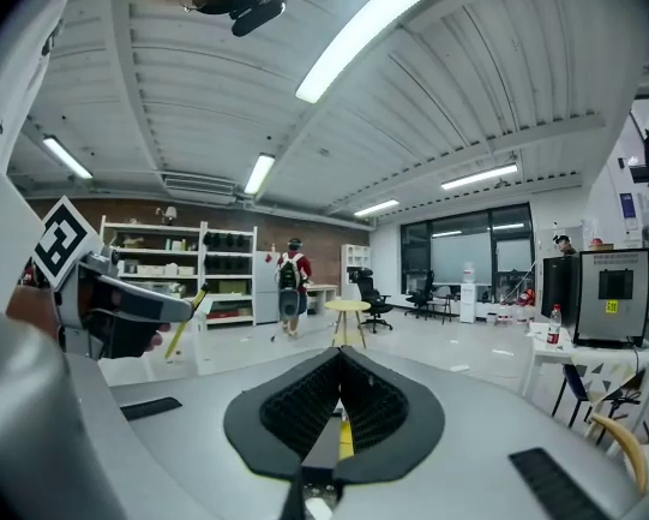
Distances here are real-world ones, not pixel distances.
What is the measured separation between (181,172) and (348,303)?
12.213 ft

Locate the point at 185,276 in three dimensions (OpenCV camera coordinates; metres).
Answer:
(-2.519, 0.300, 2.863)

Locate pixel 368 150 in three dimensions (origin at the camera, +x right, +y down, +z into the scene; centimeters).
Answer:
(64.9, -165.4, 243.6)

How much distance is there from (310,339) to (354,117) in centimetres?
329.8

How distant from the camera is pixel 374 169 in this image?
9.697ft

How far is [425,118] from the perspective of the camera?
163.7 centimetres

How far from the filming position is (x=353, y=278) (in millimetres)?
5263

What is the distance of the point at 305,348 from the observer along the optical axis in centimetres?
255.3

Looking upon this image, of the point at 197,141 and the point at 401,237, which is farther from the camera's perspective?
the point at 401,237

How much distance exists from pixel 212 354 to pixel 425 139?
13.750 ft

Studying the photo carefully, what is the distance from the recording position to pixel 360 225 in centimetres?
542.3

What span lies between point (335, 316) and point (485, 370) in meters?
3.33

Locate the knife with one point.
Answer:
[184,321]

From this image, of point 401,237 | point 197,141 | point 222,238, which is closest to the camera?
point 197,141

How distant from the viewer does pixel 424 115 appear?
1606 millimetres

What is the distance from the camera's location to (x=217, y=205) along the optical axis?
3714 millimetres

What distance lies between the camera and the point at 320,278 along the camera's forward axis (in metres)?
5.06

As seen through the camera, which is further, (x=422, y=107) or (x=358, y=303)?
(x=358, y=303)
